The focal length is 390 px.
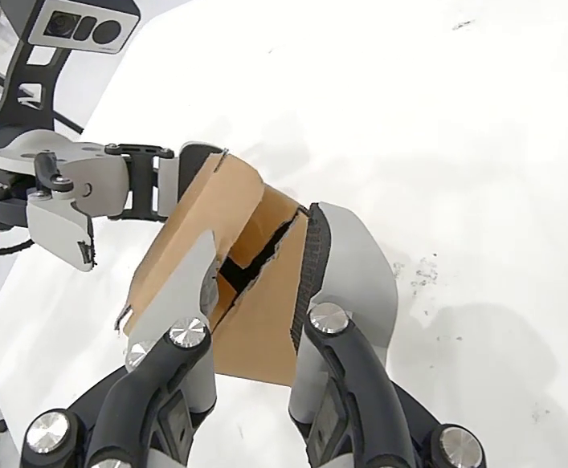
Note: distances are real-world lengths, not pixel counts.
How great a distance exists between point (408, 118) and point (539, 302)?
0.130 m

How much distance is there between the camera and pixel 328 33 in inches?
12.45

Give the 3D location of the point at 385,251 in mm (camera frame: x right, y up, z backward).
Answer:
(54, -9, -213)

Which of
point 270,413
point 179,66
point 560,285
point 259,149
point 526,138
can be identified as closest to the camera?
point 560,285

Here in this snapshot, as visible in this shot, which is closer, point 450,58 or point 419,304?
point 419,304

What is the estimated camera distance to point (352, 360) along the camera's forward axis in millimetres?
78

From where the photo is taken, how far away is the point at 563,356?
149 mm

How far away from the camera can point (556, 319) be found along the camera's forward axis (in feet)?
0.507

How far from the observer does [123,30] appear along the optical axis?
0.684 feet

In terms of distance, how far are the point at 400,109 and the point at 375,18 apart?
0.100m

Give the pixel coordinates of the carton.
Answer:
(218, 201)

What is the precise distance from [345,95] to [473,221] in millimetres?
140

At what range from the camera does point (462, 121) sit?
0.698 feet

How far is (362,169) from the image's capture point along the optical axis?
0.243 m

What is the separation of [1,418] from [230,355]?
2.005 meters

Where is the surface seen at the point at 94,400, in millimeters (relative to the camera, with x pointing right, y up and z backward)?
(-39, -34, -77)

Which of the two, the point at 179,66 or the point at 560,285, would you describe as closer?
the point at 560,285

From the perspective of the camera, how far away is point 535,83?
0.638ft
